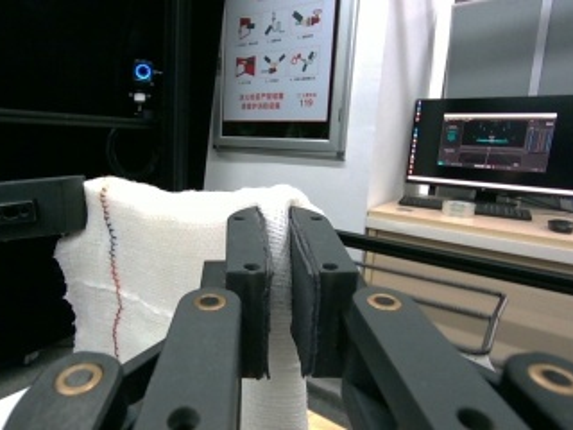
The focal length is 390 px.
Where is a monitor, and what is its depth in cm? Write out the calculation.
Pixel: (496, 146)
Endpoints: (505, 97), (507, 194)
Size in pixels = √((507 − 505)² + (194 − 97)²) = 97 px
Real size ≈ 36.2 cm
Distance from the camera = focal length × real size / size in pixels = 390 × 36.2 / 97 = 145.5 cm
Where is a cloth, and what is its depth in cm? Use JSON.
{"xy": [131, 260], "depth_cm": 16.7}
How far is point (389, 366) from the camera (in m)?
0.056
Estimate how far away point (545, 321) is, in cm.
114.4
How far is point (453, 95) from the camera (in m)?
1.752
